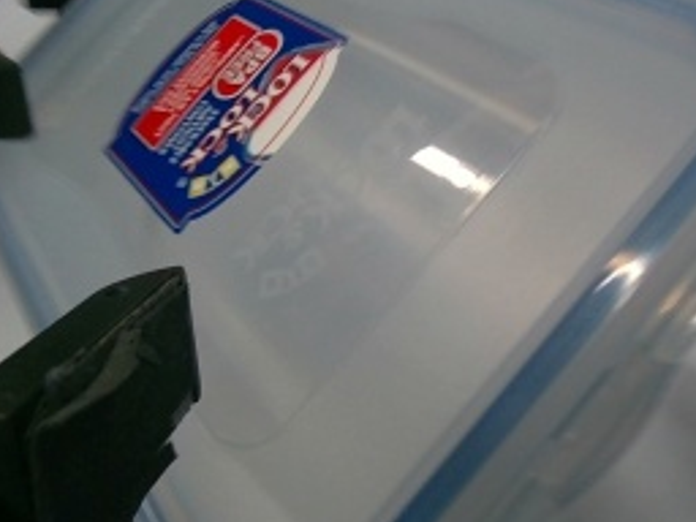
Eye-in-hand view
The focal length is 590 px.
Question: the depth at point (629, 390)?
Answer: about 13.1 centimeters

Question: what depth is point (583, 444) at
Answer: about 13.2 centimeters

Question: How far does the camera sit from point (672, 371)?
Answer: about 12.7 centimeters

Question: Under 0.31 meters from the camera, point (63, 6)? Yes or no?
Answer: yes

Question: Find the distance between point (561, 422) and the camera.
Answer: about 13.3 centimeters

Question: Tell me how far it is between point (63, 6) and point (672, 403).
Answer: about 23.9 centimeters

